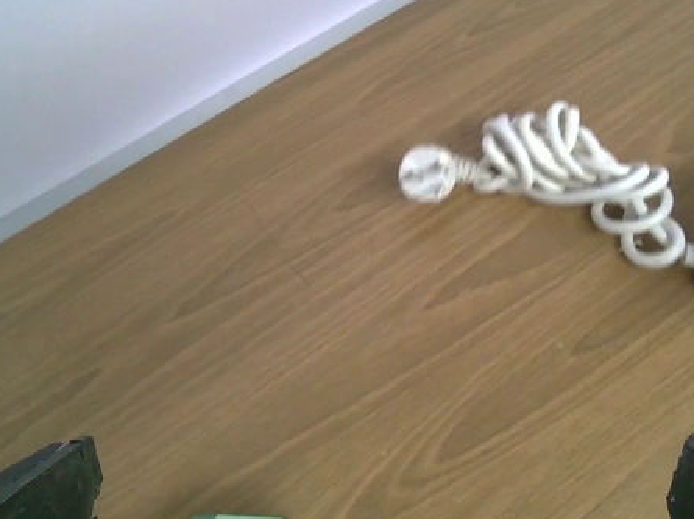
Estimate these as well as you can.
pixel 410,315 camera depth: 0.36 m
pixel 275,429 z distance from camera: 0.34 m
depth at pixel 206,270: 0.40 m
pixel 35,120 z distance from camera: 0.40 m
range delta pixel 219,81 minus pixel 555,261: 0.09 m
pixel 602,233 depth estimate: 0.37 m
